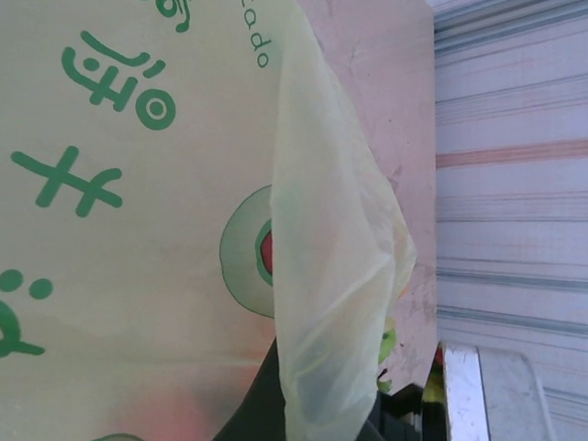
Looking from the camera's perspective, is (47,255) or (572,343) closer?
(47,255)

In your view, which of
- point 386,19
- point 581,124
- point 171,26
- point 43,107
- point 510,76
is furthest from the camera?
point 510,76

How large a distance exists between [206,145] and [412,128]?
0.43 metres

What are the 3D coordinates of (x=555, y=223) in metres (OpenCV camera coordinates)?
(0.440, 0.004, 0.656)

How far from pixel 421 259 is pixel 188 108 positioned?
498 millimetres

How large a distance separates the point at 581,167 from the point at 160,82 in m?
0.67

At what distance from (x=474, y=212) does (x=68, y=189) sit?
0.69 meters

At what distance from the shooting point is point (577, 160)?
63.5cm

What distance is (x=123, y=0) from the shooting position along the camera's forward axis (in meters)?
0.26

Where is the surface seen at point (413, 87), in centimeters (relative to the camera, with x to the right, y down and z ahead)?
(19.6, -22.0, 64.0)

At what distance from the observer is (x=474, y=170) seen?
0.73m

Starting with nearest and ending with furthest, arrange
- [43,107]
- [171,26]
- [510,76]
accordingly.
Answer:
[43,107] → [171,26] → [510,76]

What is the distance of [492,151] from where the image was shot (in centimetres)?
71.4

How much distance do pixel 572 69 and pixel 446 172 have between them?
25.9 centimetres

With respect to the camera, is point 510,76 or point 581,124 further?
point 510,76

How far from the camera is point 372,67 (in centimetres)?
53.3

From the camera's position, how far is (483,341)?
2.395 feet

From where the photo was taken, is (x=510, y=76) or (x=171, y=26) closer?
(x=171, y=26)

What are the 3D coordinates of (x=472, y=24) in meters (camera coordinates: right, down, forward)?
(0.334, -0.366, 0.718)

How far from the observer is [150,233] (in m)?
0.28

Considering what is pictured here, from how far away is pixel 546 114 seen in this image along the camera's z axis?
0.66 meters

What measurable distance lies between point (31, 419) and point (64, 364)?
0.100ft

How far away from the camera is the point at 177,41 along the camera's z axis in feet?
0.92
